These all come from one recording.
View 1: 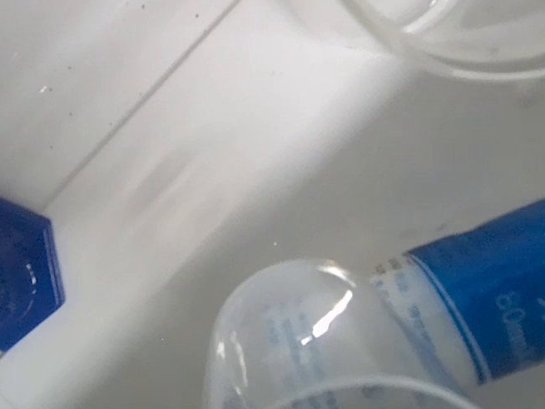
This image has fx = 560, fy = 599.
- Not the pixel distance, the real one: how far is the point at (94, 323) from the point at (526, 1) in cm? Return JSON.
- {"estimate_cm": 14.1}
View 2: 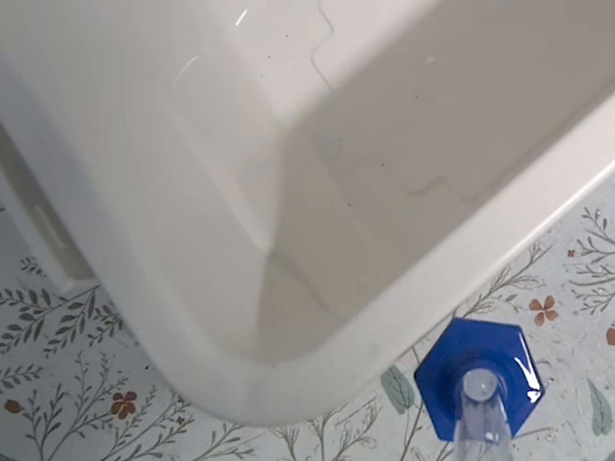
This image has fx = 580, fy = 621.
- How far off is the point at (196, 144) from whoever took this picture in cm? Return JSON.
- {"estimate_cm": 22.1}
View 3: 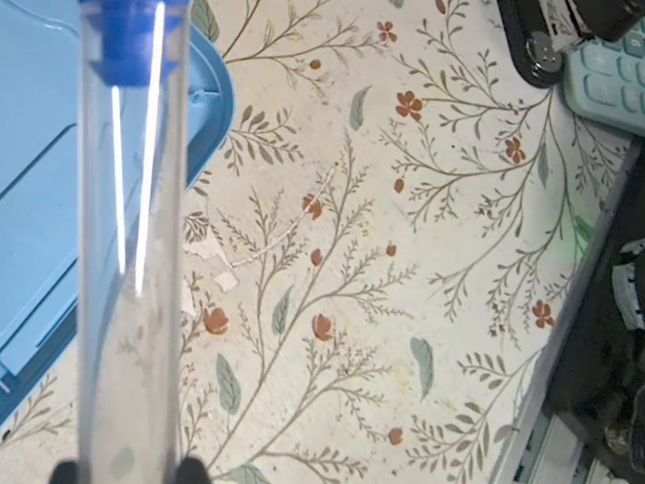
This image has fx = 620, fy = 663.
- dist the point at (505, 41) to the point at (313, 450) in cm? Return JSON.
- {"estimate_cm": 29.0}
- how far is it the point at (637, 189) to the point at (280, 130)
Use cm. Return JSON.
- {"estimate_cm": 25.7}
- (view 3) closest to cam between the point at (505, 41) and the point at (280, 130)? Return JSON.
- {"estimate": "point at (280, 130)"}
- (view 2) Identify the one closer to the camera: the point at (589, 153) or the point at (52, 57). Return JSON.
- {"estimate": "point at (589, 153)"}
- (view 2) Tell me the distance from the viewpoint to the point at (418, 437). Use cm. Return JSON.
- {"estimate_cm": 29.1}
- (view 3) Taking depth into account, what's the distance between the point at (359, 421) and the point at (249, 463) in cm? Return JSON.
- {"estimate_cm": 6.2}
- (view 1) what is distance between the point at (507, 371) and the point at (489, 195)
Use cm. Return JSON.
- {"estimate_cm": 4.2}
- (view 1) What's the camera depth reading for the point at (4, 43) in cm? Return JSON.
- {"estimate_cm": 14.0}
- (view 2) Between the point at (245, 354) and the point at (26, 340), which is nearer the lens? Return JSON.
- {"estimate": "point at (245, 354)"}
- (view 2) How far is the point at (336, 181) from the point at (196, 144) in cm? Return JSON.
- {"estimate_cm": 11.0}
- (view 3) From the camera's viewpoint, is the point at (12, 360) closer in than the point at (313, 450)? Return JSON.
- {"estimate": true}
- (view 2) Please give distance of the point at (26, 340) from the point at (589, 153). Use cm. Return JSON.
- {"estimate_cm": 34.3}
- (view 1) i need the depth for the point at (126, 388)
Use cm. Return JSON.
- {"estimate_cm": 16.6}
